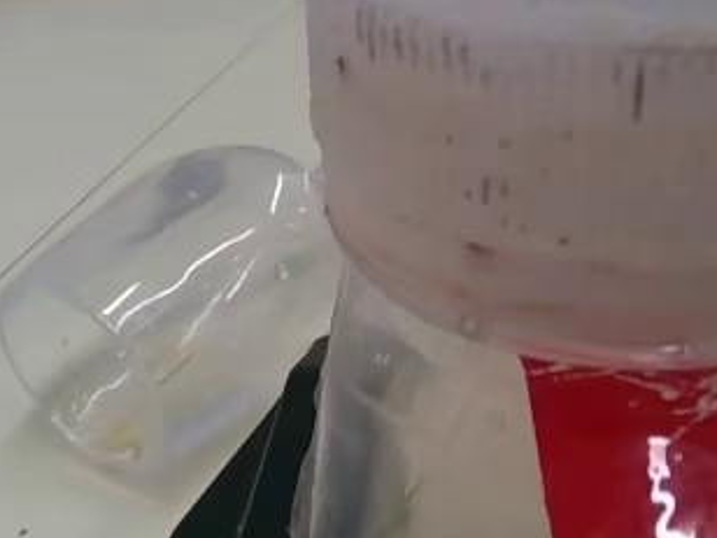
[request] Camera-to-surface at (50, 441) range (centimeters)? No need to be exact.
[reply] 27
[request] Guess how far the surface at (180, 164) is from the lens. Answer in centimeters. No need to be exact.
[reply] 28
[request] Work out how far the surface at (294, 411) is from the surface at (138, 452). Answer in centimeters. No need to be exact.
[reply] 18
